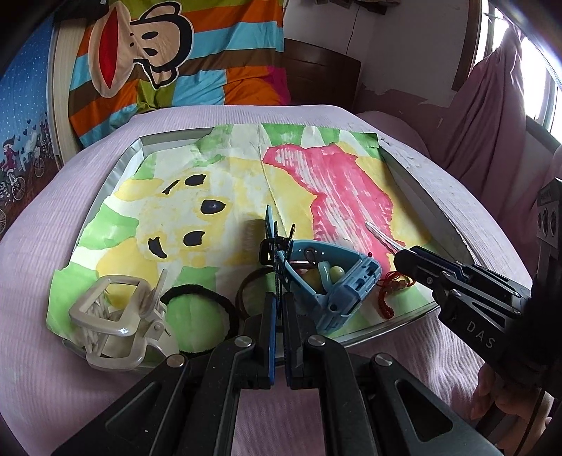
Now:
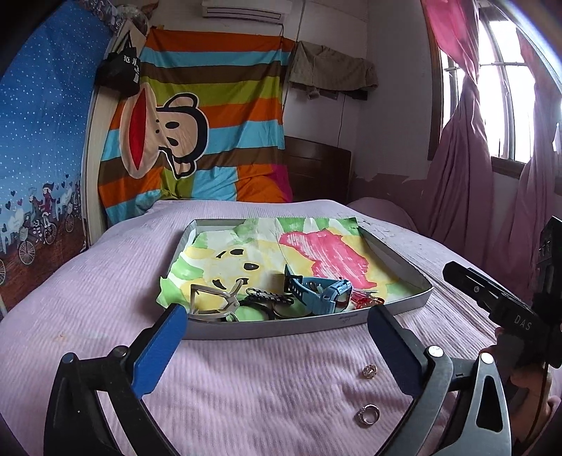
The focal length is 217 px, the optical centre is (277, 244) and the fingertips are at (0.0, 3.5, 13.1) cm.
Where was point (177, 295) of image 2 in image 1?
[84, 288]
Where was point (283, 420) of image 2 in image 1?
out of view
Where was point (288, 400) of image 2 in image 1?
out of view
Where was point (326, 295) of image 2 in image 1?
[334, 303]
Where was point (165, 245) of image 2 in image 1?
[93, 188]
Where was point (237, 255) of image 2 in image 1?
[194, 185]
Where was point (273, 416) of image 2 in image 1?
out of view
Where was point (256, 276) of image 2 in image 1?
[218, 225]
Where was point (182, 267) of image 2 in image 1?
[106, 224]
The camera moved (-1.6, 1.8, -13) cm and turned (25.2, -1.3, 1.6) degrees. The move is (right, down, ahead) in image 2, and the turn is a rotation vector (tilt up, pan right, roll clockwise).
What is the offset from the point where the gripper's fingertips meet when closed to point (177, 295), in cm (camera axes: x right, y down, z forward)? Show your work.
In image 1: (84, 288)
Lens distortion: too large to triangulate
Estimated depth ~ 20.9 cm
Right of the camera ~ -10.7 cm
Down from the camera ~ 5.5 cm
Offset = (right, down, depth) - fingertips = (-10.7, 5.5, 20.9) - (0.0, 3.5, 13.1) = (-10.7, 2.0, 7.8) cm
Is that point where the fingertips would close? no
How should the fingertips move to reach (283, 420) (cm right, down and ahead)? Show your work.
In image 1: out of view, so can't triangulate
Estimated depth ~ 13.7 cm
Right of the camera ~ 0.5 cm
Down from the camera ~ 14.7 cm
Offset = (right, down, depth) - fingertips = (0.5, 14.7, 13.7) - (0.0, 3.5, 13.1) = (0.5, 11.2, 0.6) cm
Is that point where the fingertips would close? no
